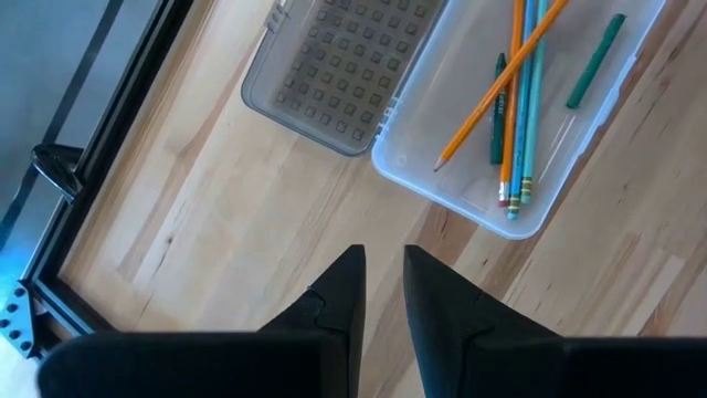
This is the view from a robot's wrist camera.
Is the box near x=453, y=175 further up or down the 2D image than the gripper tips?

up

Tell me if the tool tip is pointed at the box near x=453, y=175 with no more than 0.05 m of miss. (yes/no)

no

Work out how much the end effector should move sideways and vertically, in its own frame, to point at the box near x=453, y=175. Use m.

right 0.069 m, down 0.024 m

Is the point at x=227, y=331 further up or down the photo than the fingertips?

down

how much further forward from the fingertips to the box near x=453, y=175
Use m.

approx. 0.187 m

